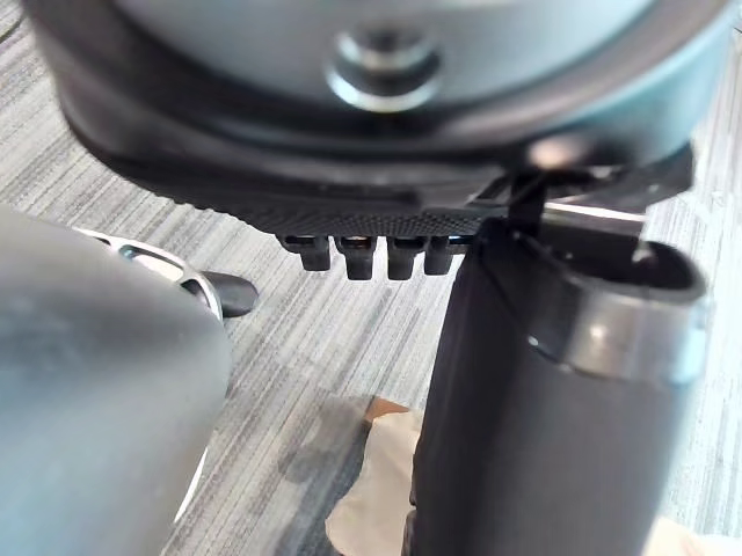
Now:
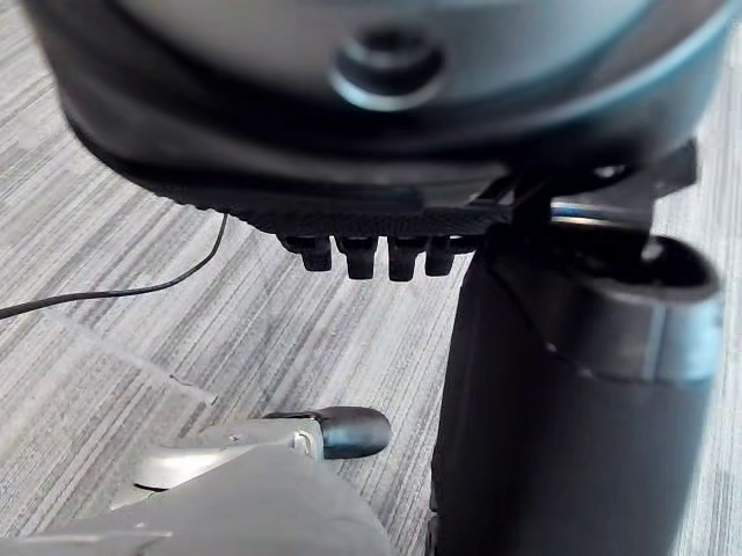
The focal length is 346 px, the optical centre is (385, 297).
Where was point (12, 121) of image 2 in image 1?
out of view
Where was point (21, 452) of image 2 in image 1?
out of view
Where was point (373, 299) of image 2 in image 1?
hidden
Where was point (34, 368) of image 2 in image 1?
out of view
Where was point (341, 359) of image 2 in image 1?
[217, 222]
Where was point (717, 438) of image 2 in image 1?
hidden
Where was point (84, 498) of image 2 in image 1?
out of view
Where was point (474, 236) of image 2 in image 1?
on the gripper
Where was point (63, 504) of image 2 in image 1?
out of view
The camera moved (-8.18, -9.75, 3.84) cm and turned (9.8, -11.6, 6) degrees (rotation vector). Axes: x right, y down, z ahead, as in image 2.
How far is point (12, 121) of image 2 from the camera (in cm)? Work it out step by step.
In image 1: out of view, so can't triangulate
Depth ≈ 64.3 cm
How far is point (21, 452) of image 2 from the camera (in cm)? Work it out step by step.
In image 1: out of view, so can't triangulate
Depth ≈ 46.7 cm
